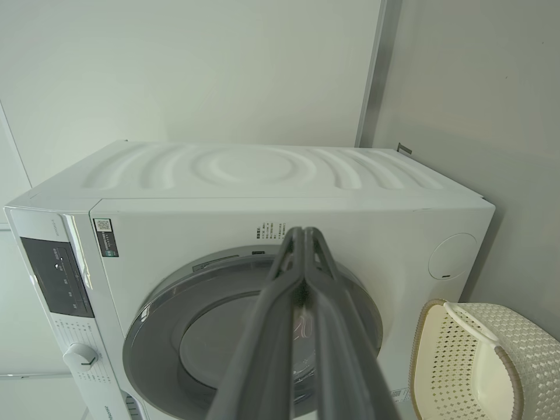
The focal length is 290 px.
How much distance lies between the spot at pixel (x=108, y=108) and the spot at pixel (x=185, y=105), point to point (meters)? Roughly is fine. roughly 0.21 meters
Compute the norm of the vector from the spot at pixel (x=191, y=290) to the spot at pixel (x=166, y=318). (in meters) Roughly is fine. roughly 0.07 meters
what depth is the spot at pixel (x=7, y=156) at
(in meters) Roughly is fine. roughly 0.81 meters
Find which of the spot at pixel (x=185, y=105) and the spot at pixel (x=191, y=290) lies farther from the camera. the spot at pixel (x=185, y=105)
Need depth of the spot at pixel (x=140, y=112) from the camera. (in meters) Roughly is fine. roughly 0.82 meters
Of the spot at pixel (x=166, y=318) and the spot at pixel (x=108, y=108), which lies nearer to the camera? the spot at pixel (x=166, y=318)
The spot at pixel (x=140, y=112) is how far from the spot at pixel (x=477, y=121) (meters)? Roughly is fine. roughly 0.84 meters
